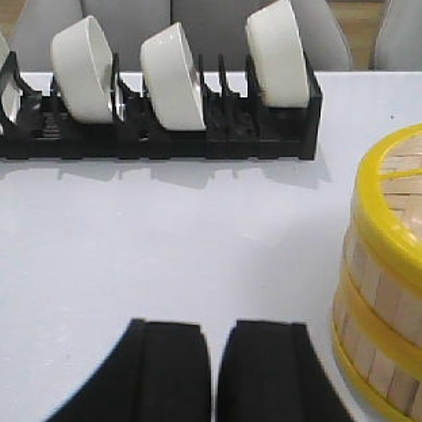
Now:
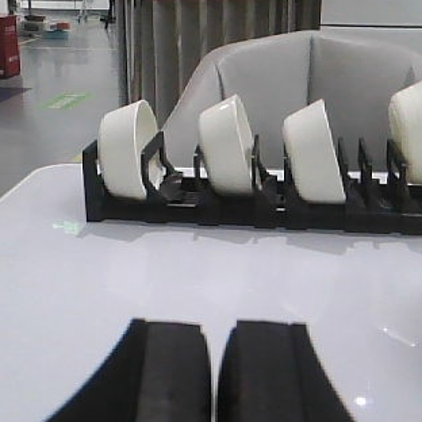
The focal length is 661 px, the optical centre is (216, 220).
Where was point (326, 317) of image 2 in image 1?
[186, 268]
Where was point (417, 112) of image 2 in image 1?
[269, 40]
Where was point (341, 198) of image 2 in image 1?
[201, 126]
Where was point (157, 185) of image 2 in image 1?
[14, 116]
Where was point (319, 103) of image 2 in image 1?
[175, 28]
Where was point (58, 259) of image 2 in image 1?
out of view
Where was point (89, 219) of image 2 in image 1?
out of view
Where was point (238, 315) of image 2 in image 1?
[104, 275]
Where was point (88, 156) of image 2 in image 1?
out of view
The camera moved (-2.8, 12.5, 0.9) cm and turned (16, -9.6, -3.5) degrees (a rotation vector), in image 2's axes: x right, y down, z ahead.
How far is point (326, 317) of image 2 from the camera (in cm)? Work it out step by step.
Match in image 1: (186, 268)
Lens distortion: small
With the camera's turn undone = (186, 268) rotated by (-16, 9.6, 3.5) degrees = (290, 465)
Shift in y = 465 - 317 = 148 px
Pixels from centre = 465 - 220 = 245 px
Depth = (focal length * move down - pixels from centre * move ahead) / shift = (661 * 12.5 - 245 * 0.9) / 148 = (8262.5 - 220.5) / 148 = 8042 / 148 = 54.3 cm
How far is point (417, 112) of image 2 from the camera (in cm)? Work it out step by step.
Match in image 1: (269, 40)
Lens distortion: small
With the camera's turn undone = (269, 40) rotated by (-16, 9.6, 3.5) degrees = (385, 234)
Shift in y = 234 - 112 = 122 px
Pixels from centre = 234 - 220 = 14 px
Depth = (focal length * move down - pixels from centre * move ahead) / shift = (661 * 12.5 - 14 * 0.9) / 122 = (8262.5 - 12.6) / 122 = 8249.9 / 122 = 67.6 cm
